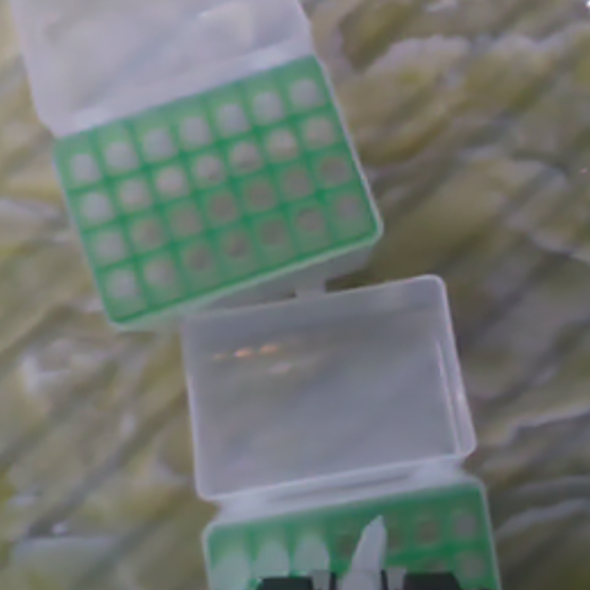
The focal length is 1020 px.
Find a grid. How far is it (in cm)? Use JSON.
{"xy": [216, 191], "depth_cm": 43.8}
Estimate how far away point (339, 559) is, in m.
0.444
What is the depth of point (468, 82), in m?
0.579
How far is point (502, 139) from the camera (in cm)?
58.0
